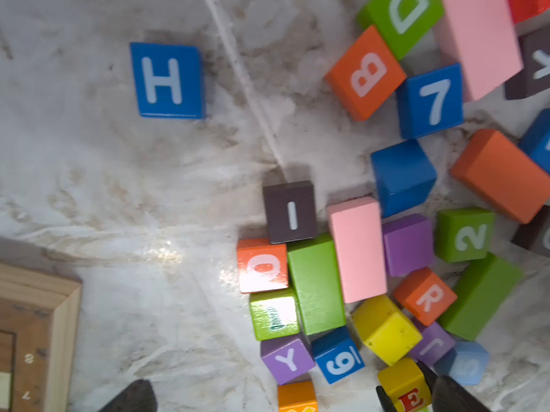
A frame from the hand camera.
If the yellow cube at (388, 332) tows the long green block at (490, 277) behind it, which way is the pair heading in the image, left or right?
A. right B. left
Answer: B
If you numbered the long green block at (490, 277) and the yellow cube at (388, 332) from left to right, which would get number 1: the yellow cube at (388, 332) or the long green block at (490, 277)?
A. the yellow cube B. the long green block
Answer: A
